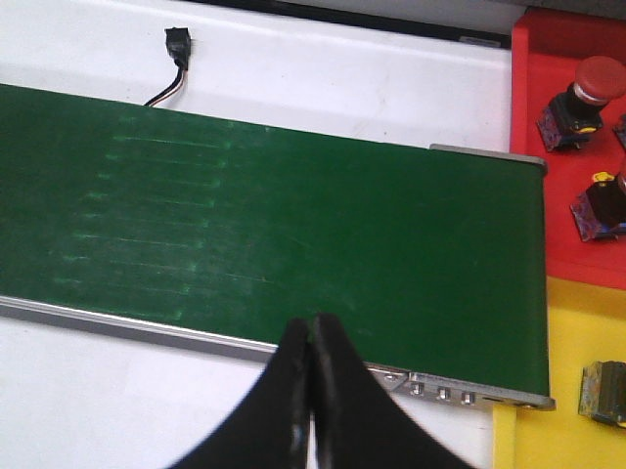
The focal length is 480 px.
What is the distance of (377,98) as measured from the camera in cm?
43.2

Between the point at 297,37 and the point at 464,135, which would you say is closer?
the point at 464,135

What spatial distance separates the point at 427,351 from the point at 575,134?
0.225m

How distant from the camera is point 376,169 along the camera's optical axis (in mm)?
320

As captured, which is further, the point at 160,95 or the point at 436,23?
the point at 436,23

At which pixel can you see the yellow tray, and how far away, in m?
(567,370), 0.332 m

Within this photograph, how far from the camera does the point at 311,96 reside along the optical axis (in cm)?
43.3

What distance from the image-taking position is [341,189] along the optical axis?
1.031 ft

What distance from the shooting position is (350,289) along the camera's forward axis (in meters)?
0.286

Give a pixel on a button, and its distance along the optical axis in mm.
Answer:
[604,393], 298 mm

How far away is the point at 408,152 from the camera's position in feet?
1.068

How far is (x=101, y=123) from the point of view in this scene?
333mm

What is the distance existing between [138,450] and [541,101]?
1.382ft

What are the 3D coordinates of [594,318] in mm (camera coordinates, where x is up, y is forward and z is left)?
(-67, 346, -203)

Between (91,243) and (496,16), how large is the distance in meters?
0.387

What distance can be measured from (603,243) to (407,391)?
196mm

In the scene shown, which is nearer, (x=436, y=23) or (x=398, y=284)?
(x=398, y=284)

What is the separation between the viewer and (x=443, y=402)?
0.325 m

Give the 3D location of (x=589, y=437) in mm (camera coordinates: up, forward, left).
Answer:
(-138, 314, -181)
